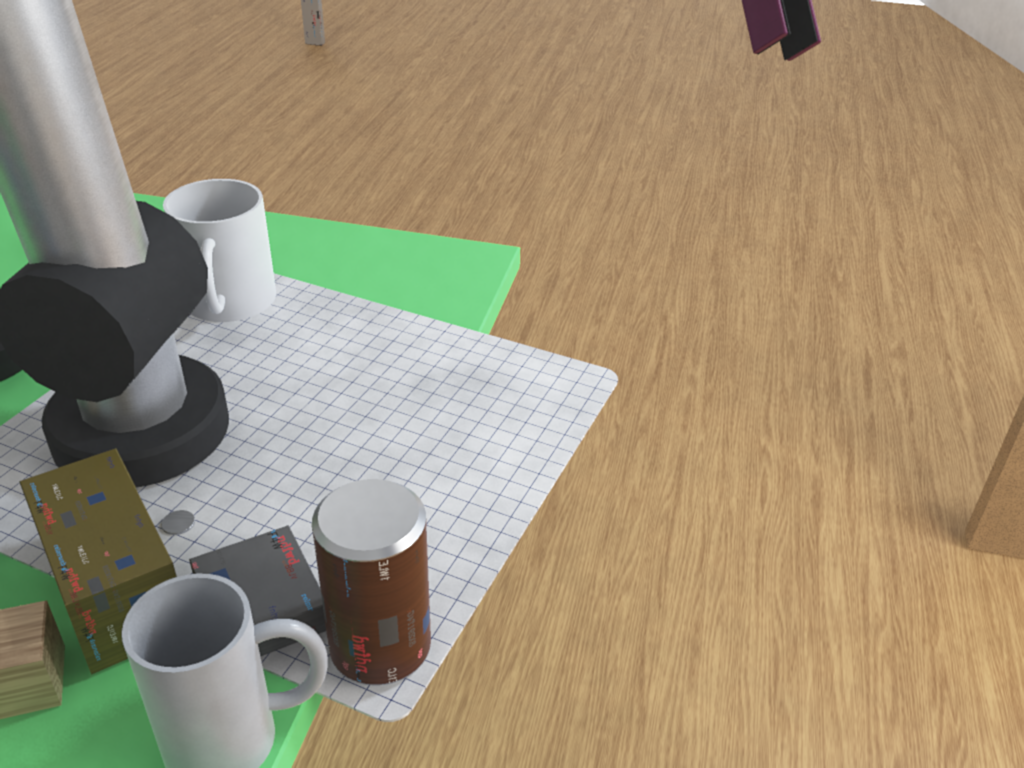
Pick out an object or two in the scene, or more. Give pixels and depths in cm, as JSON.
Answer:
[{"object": "mug", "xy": [220, 688], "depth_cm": 51.9}]

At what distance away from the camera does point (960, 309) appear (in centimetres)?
247.6

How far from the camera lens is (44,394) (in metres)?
0.845

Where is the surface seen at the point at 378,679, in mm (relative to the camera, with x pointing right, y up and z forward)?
(-83, -184, 614)

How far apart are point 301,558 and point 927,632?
1342 mm

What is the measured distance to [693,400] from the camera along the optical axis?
7.073ft

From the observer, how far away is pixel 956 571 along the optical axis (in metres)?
1.779

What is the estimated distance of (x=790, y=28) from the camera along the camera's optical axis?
534mm

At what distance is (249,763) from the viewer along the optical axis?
569 millimetres

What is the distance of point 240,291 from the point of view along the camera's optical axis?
92.5cm

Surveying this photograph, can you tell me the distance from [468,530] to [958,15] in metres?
4.388

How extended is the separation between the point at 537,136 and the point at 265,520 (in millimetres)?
2694

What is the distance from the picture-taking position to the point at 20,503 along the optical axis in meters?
0.741

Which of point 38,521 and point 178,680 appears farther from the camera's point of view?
point 38,521

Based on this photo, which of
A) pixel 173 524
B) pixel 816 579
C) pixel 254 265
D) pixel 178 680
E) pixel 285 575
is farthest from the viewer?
pixel 816 579

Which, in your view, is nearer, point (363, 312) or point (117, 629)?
point (117, 629)

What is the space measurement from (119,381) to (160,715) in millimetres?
262

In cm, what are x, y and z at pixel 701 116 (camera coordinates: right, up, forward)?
(65.7, 92.7, 342.1)
